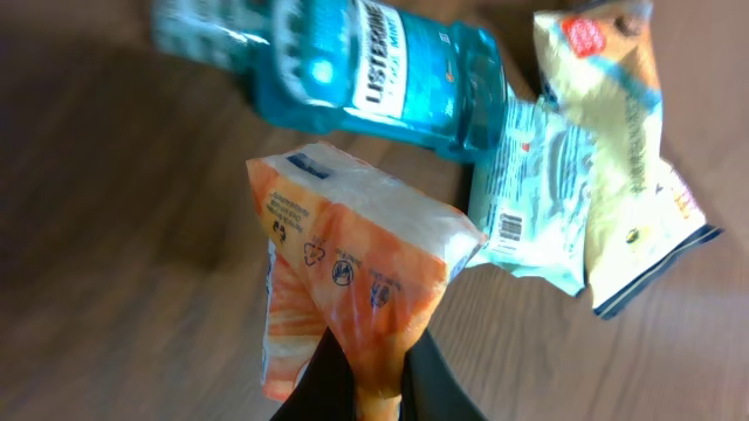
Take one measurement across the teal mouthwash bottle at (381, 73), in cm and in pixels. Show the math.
True size ≈ 18.0 cm
Endpoints: (153, 31), (506, 97)
Size in pixels = √((506 - 153)² + (97 - 31)²) = 359 px
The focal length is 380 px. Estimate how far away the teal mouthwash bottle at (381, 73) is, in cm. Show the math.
Depth = focal length × true size / size in pixels = 380 × 18.0 / 359 = 19.1 cm
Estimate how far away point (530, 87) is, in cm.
28.9
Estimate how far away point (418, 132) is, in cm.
19.9
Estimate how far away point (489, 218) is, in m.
0.219
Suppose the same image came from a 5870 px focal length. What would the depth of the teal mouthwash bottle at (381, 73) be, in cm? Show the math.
Depth = focal length × true size / size in pixels = 5870 × 18.0 / 359 = 294.3 cm
